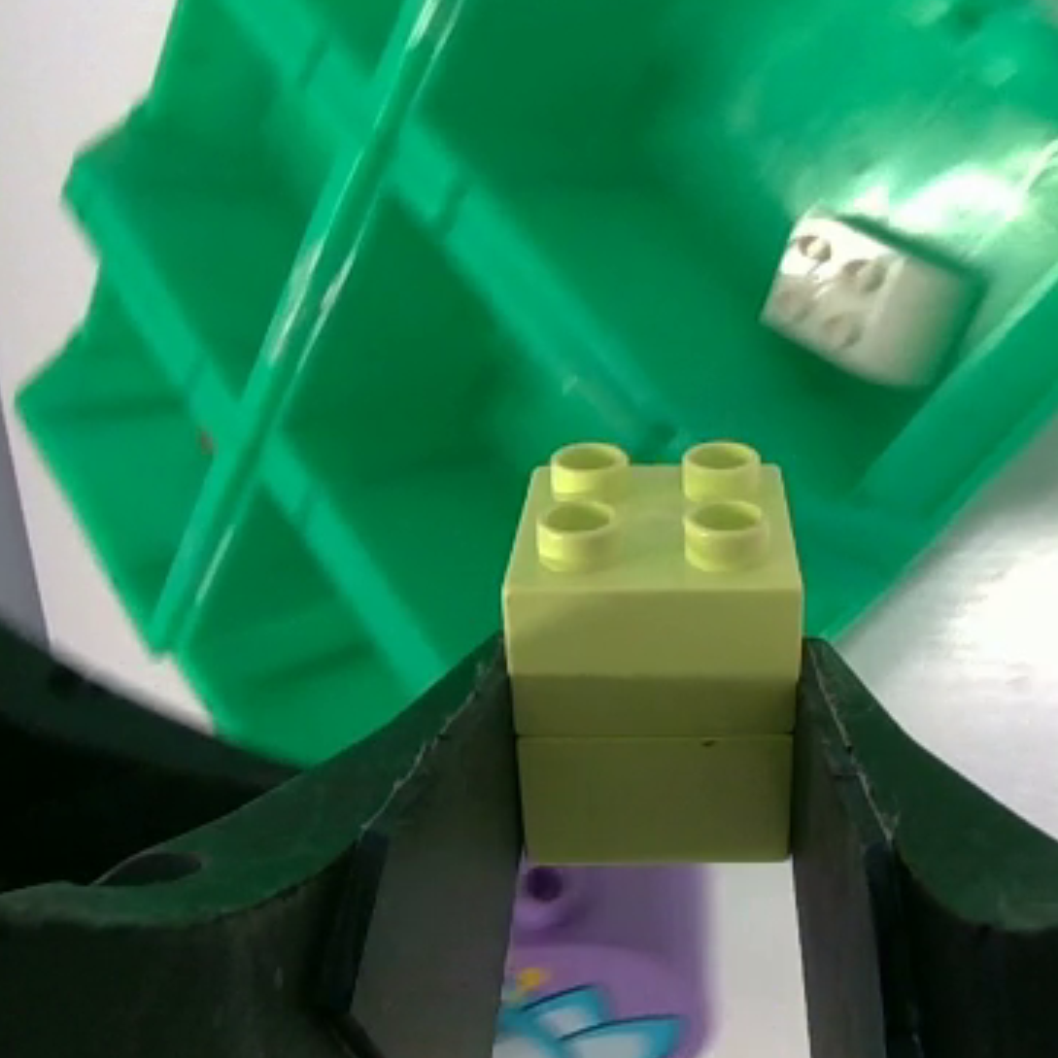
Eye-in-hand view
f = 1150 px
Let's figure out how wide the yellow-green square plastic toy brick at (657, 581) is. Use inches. 1.2 inches
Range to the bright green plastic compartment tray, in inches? 12.6 inches
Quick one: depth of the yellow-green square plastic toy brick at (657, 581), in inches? 4.8 inches
